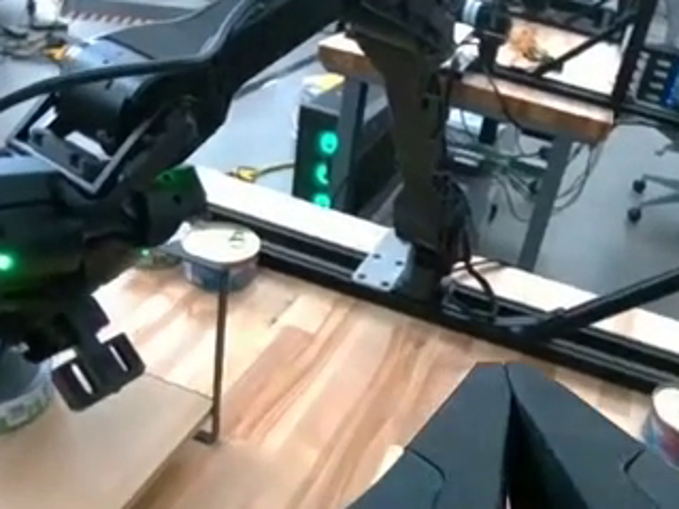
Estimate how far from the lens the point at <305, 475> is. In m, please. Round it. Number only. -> 0.60
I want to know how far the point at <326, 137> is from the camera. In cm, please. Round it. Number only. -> 245
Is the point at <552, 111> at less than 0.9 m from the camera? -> No
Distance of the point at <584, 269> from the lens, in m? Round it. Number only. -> 2.71
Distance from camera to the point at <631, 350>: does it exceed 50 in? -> No
